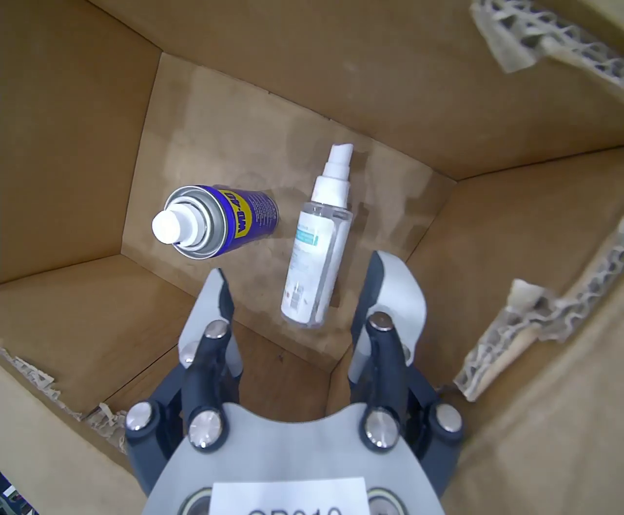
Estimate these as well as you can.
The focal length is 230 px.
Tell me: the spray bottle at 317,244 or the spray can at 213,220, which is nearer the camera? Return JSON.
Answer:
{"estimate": "spray can"}
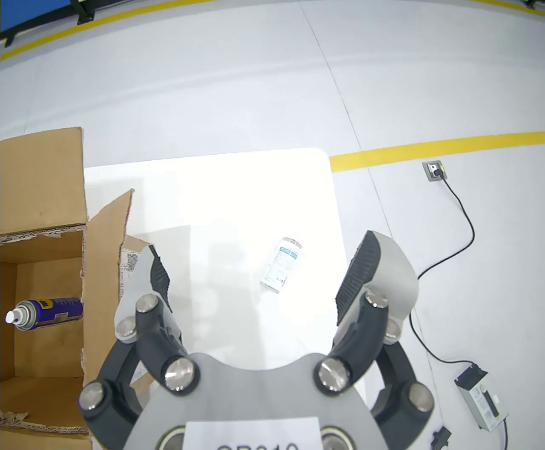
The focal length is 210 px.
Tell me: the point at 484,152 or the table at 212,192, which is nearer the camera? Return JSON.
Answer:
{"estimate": "table at 212,192"}
